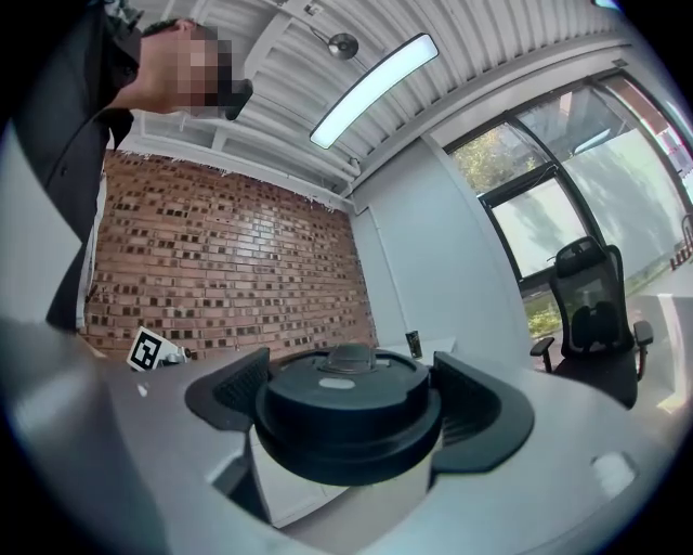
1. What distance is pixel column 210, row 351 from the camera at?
Approximately 0.71 meters.
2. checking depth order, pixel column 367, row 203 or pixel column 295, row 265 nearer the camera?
Pixel column 295, row 265 is closer.
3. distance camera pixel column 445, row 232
Maybe 1.29 meters.
